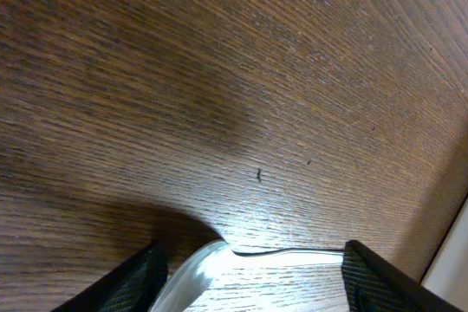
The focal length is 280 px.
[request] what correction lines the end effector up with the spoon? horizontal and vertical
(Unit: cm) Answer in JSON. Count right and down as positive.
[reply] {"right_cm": -1.5, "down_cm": 1.0}
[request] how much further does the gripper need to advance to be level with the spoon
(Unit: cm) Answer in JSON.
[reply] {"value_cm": 0.8}
